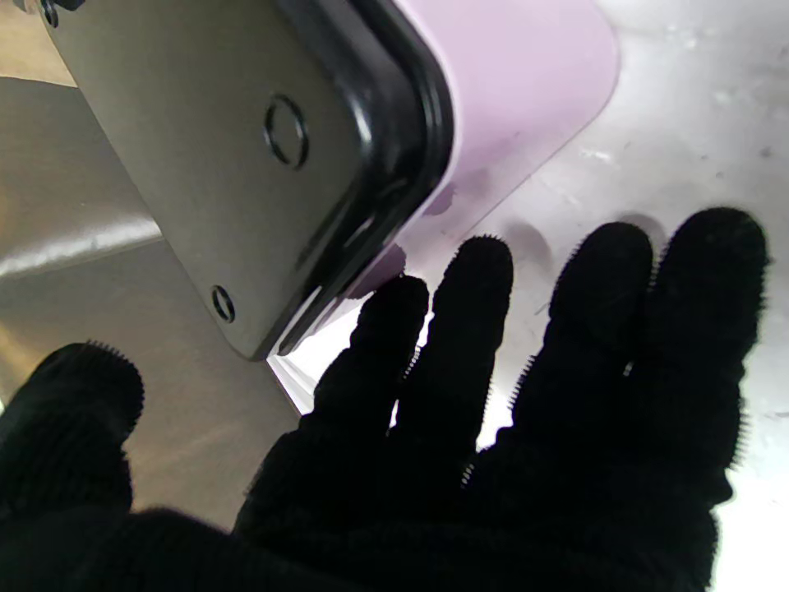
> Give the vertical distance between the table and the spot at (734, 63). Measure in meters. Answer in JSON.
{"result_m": 0.000}
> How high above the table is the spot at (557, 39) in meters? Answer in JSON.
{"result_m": 0.026}
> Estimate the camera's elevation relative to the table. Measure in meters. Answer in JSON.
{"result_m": 0.117}
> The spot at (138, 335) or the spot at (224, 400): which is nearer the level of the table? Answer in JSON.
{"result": "spot at (224, 400)"}
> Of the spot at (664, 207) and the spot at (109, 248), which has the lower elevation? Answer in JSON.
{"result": "spot at (664, 207)"}
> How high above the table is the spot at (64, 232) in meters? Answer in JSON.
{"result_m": 0.093}
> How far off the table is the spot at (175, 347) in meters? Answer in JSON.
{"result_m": 0.061}
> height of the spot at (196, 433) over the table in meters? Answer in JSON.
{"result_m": 0.080}
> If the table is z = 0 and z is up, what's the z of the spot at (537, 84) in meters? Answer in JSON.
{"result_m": 0.035}
